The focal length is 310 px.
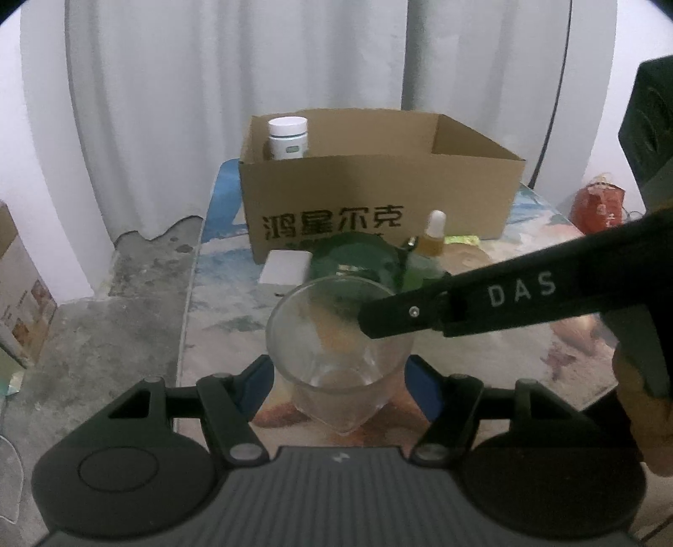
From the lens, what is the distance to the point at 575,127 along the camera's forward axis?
3.253ft

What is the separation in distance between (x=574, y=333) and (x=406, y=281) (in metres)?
0.205

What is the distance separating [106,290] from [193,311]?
3.154ft

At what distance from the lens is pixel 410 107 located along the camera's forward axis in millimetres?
1029

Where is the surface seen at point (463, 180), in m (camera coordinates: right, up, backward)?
(0.134, 0.099, -0.302)

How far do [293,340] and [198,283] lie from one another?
7.19 inches

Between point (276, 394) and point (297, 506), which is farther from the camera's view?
point (276, 394)

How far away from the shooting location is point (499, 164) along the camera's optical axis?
29.7 centimetres

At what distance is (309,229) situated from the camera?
0.305 m

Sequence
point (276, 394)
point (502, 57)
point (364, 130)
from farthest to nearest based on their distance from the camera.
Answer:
point (502, 57), point (364, 130), point (276, 394)

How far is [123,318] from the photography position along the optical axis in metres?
0.827

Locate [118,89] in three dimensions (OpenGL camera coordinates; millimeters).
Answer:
(-754, 652, -743)

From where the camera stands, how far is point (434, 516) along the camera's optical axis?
39 mm

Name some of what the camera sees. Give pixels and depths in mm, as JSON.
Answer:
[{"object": "white bottle", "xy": [288, 137], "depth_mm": 375}, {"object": "patterned table", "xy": [526, 236], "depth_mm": 396}, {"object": "cardboard box", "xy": [379, 198], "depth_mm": 298}]

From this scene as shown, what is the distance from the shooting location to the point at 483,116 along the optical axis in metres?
1.119

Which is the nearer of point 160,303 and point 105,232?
point 160,303

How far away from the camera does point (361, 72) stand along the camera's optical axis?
36.17 inches

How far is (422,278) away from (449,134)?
316 mm
